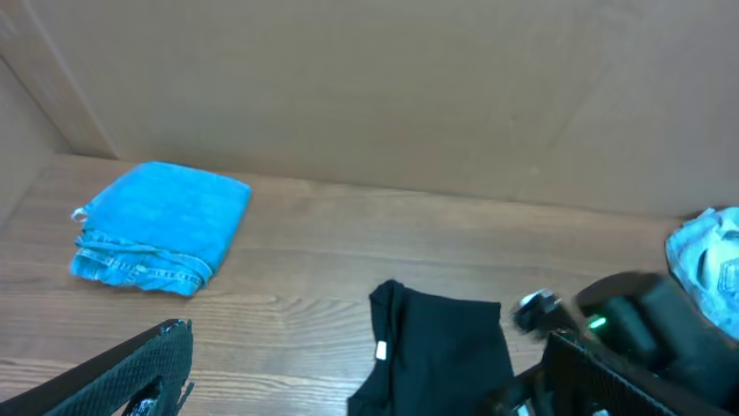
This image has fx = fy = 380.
How far is the surface at (331, 325) from me, looking through this camera? Round it. Spell it out. sixty-one centimetres
Determine whether the surface at (517, 46) is positioned at a distance of less than 100 centimetres from the camera. (yes/no) yes
Give me the direct distance from the surface at (268, 206) to the surface at (56, 43). Round it. Spell it out. forty centimetres
Which sits in front relative to the camera, the surface at (344, 80) or the surface at (268, 206)? the surface at (344, 80)
